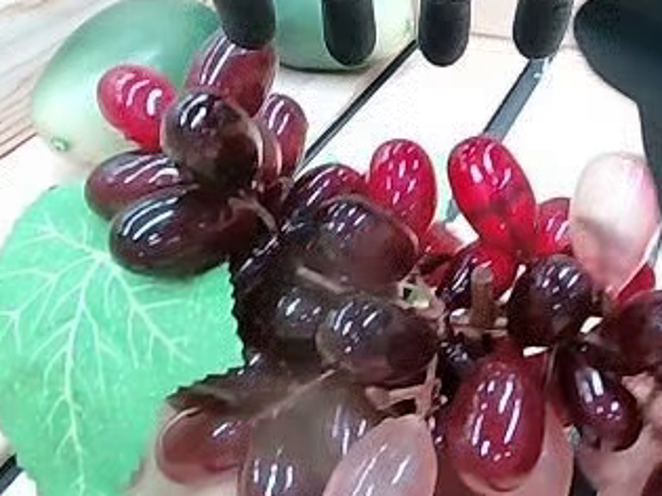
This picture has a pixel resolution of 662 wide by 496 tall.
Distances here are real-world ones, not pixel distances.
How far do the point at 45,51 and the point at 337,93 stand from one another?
0.439 feet

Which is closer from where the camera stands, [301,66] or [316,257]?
[316,257]

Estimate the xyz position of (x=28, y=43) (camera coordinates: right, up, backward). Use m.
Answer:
(-0.133, 0.092, -0.324)

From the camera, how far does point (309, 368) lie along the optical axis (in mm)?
164

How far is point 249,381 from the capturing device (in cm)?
16.6

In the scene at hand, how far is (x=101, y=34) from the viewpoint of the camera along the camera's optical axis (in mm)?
297

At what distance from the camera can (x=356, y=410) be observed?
157 millimetres

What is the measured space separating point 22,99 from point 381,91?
0.537ft

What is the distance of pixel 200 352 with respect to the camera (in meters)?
0.152

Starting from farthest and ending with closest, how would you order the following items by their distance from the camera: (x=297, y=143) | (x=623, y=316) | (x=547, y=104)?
1. (x=547, y=104)
2. (x=297, y=143)
3. (x=623, y=316)

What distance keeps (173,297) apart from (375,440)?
5.7cm

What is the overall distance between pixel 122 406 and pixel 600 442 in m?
0.108

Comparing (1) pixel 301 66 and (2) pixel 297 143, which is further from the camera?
(1) pixel 301 66

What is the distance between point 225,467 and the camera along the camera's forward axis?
6.96 inches

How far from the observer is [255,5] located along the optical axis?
0.150 m

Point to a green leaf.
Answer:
(93, 341)

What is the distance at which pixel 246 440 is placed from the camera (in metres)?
0.171

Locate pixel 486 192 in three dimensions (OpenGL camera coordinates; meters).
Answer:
(0.039, 0.014, -0.161)
